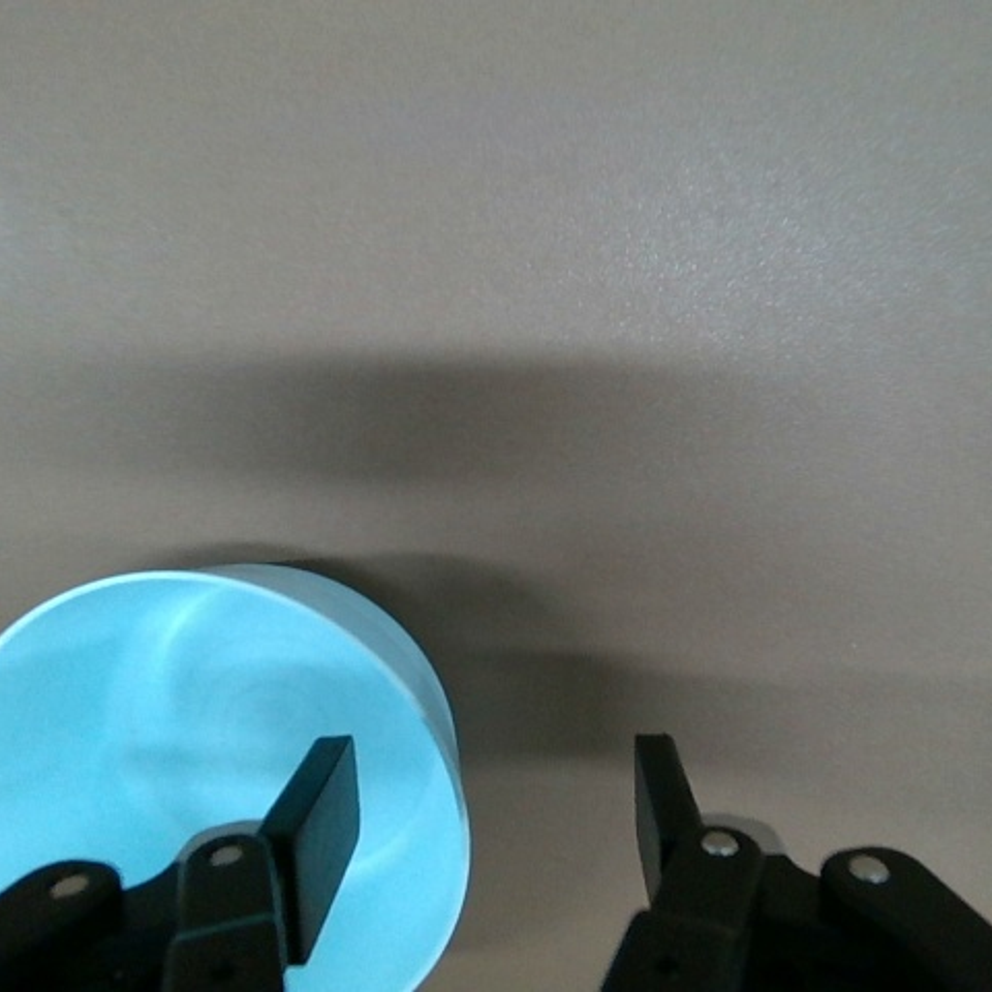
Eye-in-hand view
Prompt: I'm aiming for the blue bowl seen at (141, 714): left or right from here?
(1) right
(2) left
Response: 2

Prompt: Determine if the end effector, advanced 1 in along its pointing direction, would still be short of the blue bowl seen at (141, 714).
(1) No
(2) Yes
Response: 2

